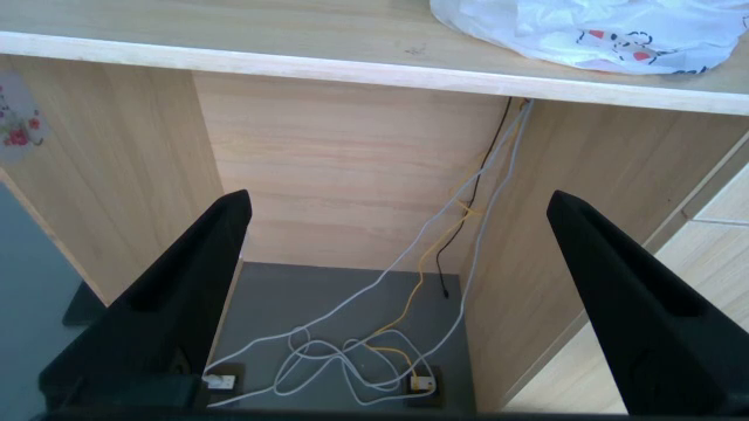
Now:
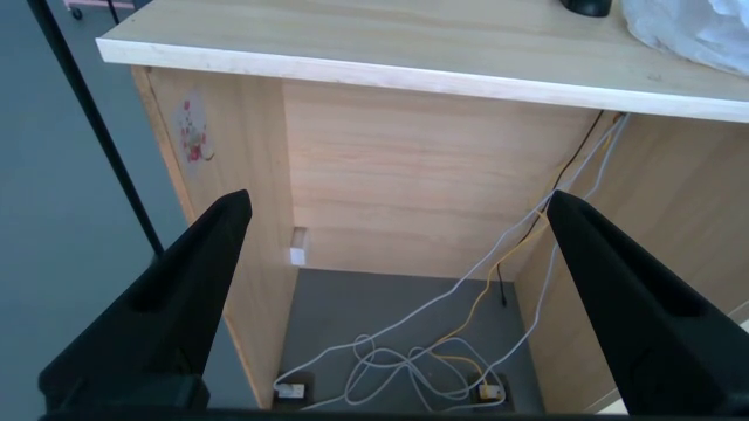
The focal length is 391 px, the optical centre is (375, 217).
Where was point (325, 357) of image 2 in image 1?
[259, 347]
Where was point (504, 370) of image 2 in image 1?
[437, 362]
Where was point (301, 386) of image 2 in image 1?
[231, 377]
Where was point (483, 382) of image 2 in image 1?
[413, 374]
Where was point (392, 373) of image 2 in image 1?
[323, 365]
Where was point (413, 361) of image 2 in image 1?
[346, 353]
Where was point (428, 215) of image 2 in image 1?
[360, 207]
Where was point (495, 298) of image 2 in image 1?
[437, 291]
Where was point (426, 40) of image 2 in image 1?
[158, 11]
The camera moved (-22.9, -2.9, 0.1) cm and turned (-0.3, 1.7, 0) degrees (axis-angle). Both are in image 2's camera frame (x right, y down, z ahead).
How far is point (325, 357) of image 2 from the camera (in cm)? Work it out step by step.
Same point in image 1: (259, 347)
Lens distortion: small
With the camera's turn undone = (259, 347) rotated by (0.3, -1.7, 0) degrees = (246, 346)
Shift in x = 246 - 325 = -79 px
Pixels from centre = 246 - 375 = -129 px
Depth = (focal length * move right - pixels from centre * move ahead) / shift = (391 * (-22.9) - (-129) * 0.1) / (-79) = (-8953.9 - (-12.9)) / (-79) = -8941 / (-79) = 113.2 cm
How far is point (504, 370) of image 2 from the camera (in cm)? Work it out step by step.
Same point in image 1: (437, 362)
Lens distortion: small
With the camera's turn undone = (437, 362) rotated by (0.3, -1.7, 0) degrees = (425, 359)
Shift in x = 425 - 504 = -79 px
Pixels from centre = 425 - 375 = 50 px
Depth = (focal length * move right - pixels from centre * move ahead) / shift = (391 * (-22.9) - 50 * 0.1) / (-79) = (-8953.9 - 5) / (-79) = -8958.9 / (-79) = 113.4 cm
